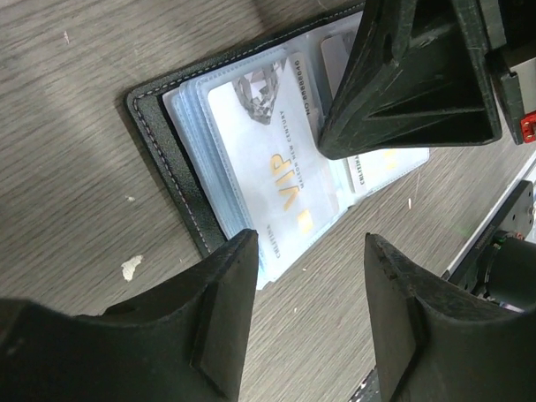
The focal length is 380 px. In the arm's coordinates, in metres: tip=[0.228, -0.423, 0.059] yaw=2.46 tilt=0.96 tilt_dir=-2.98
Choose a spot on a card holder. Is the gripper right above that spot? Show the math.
Card holder: at (229, 115)
Where the gripper would land: (268, 223)
Offset right in the picture: about -0.018 m
Offset up in the picture: about 0.047 m
Picture right, in the arm's axes = (cos(yaw), sin(yaw)) = (cos(2.46), sin(2.46)) = (-0.777, 0.630)
Picture up, in the arm's axes = (-sin(yaw), cos(yaw)) = (-0.630, -0.777)
Move = offset right * picture right + offset up * picture up = -0.018 * (-0.777, 0.630) + 0.047 * (-0.630, -0.777) = (-0.016, -0.048) m
Goal = tip + move = (0.228, -0.423) + (-0.016, -0.048) = (0.212, -0.471) m
Distance to move = sqrt((-0.016)^2 + (-0.048)^2) = 0.051 m
Lined up (within 0.02 m)? 0.051 >= 0.02, so no
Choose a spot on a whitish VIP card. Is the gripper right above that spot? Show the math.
Whitish VIP card: at (262, 103)
Where the gripper would land: (268, 223)
Offset right in the picture: about -0.002 m
Offset up in the picture: about 0.051 m
Picture right, in the arm's axes = (cos(yaw), sin(yaw)) = (cos(2.46), sin(2.46)) = (-0.777, 0.630)
Picture up, in the arm's axes = (-sin(yaw), cos(yaw)) = (-0.630, -0.777)
Move = offset right * picture right + offset up * picture up = -0.002 * (-0.777, 0.630) + 0.051 * (-0.630, -0.777) = (-0.031, -0.041) m
Goal = tip + move = (0.228, -0.423) + (-0.031, -0.041) = (0.197, -0.464) m
Distance to move = sqrt((-0.031)^2 + (-0.041)^2) = 0.051 m
Lined up (within 0.02 m)? 0.051 >= 0.02, so no
